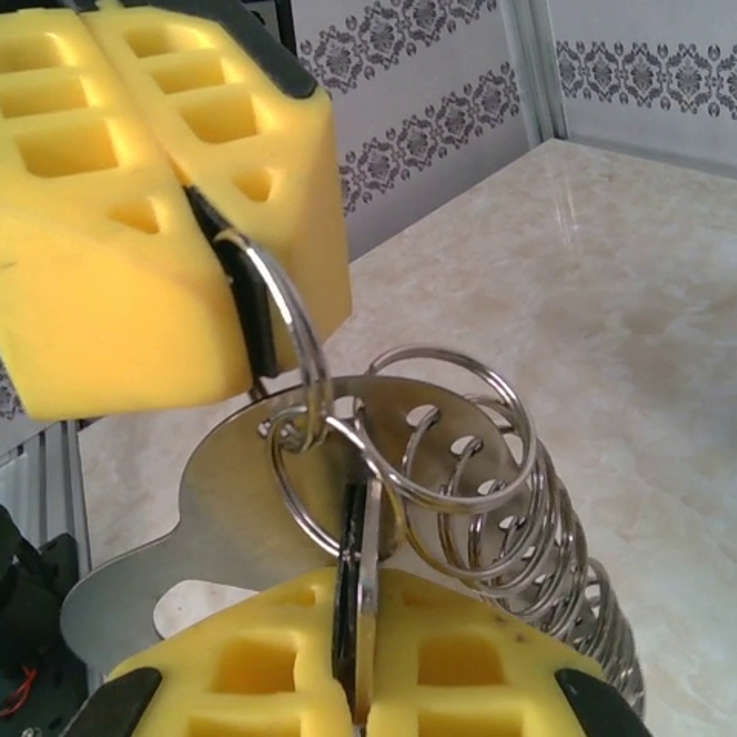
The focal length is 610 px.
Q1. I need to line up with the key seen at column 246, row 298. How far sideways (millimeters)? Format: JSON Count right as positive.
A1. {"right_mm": -12}

